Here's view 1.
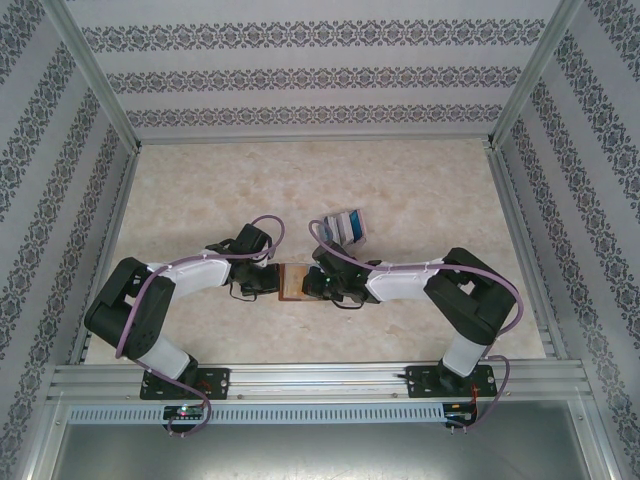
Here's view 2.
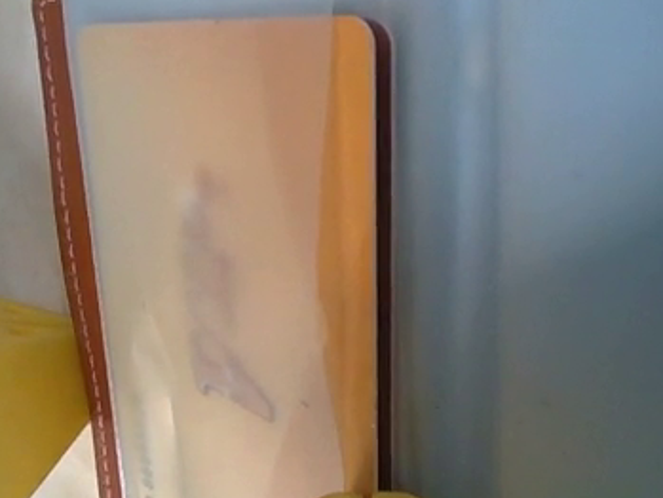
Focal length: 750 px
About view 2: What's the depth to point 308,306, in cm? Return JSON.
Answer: {"value_cm": 9.1}
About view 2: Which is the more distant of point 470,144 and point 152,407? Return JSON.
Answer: {"value": "point 152,407"}
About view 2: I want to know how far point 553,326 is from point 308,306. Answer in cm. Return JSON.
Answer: {"value_cm": 3.0}
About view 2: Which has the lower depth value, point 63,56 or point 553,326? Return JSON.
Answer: {"value": "point 553,326"}
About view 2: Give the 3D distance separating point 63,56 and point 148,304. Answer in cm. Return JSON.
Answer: {"value_cm": 4.1}
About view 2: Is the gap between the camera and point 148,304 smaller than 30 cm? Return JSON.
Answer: {"value": true}
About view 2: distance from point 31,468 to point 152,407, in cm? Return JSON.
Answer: {"value_cm": 2.4}
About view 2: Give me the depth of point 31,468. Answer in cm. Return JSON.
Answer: {"value_cm": 12.4}
